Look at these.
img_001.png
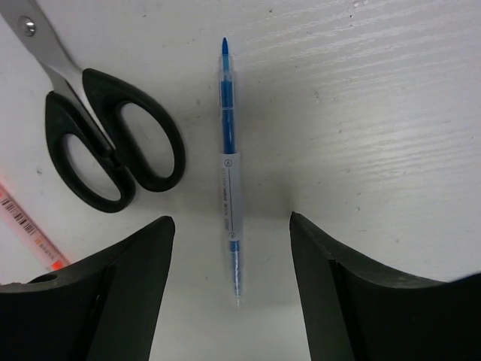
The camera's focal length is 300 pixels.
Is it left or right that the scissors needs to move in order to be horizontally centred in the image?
Right
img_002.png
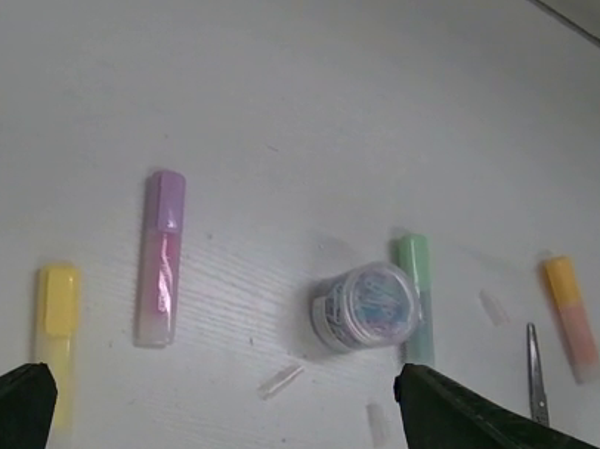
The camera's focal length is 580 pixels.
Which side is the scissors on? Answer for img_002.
Right
